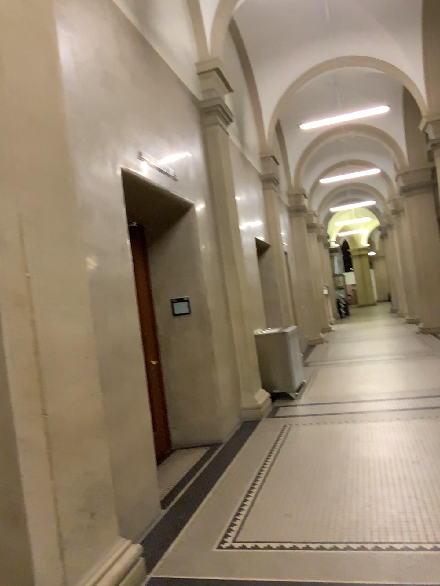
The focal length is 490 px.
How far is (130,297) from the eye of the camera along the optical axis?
3684 millimetres

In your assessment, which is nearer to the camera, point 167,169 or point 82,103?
point 82,103

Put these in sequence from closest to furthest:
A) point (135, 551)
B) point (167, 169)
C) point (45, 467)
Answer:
1. point (45, 467)
2. point (135, 551)
3. point (167, 169)

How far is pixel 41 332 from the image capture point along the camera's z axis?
2.39 meters

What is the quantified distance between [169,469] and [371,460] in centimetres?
177

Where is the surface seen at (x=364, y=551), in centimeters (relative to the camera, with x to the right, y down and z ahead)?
(82, 150, 275)

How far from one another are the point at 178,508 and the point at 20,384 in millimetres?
1962

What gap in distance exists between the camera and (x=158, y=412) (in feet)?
14.6

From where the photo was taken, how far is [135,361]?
3.47m

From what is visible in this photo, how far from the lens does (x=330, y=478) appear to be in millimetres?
3857

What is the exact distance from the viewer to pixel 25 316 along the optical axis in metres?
2.38

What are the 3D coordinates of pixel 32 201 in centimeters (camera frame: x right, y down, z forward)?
(-95, -43, 248)

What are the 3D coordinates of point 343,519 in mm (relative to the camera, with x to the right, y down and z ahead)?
(811, 1517, 3164)

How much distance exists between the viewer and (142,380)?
3.46m

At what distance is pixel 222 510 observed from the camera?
11.7ft

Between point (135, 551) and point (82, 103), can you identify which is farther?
point (82, 103)

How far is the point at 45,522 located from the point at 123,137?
9.50 ft

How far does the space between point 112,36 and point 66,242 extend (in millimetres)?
2294

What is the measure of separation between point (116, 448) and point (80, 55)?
8.99ft

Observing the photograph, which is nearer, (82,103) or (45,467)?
(45,467)

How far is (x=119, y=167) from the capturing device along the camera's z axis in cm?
386

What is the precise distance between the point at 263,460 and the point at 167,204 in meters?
2.66

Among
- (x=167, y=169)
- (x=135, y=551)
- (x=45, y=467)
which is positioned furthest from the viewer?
(x=167, y=169)
